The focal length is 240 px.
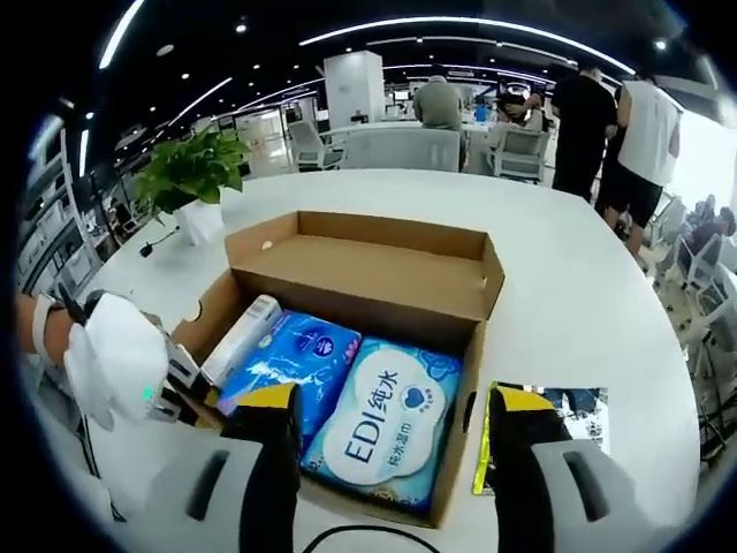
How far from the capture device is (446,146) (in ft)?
2.551

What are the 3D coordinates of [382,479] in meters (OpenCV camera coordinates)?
(-0.001, 0.129, 0.119)

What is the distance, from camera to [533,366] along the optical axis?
227 mm

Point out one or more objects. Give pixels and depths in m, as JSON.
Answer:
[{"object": "potted plant", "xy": [192, 172], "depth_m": 0.409}, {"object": "open cardboard shoe box", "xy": [379, 271], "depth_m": 0.261}, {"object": "white tabletop", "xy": [576, 301], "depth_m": 0.289}, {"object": "blue soft pack", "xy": [385, 432], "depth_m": 0.144}]

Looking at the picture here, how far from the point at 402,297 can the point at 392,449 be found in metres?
0.125

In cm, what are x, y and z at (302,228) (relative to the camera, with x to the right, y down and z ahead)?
(-13.7, -8.8, 38.2)

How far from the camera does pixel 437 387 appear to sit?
16.7cm

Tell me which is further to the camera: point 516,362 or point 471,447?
point 516,362

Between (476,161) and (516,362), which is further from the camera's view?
(476,161)

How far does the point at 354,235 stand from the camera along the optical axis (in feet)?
1.165

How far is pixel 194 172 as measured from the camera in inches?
16.17

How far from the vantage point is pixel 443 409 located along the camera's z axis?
0.155m

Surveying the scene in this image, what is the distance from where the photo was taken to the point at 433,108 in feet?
6.315

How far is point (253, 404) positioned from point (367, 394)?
10.3cm

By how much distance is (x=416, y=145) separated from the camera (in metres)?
0.815

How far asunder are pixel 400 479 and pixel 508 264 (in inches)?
13.95

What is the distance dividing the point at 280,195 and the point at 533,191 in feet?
2.765

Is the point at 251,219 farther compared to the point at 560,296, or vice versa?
the point at 251,219
